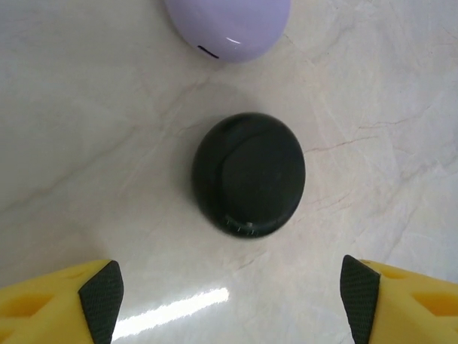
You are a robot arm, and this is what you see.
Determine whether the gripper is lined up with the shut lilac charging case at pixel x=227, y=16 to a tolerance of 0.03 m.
no
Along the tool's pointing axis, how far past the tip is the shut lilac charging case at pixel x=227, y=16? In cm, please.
4.2
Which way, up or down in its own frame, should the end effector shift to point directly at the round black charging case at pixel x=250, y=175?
up
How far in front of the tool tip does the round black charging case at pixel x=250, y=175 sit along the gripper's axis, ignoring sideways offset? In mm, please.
29
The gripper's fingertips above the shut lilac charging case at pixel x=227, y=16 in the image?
no
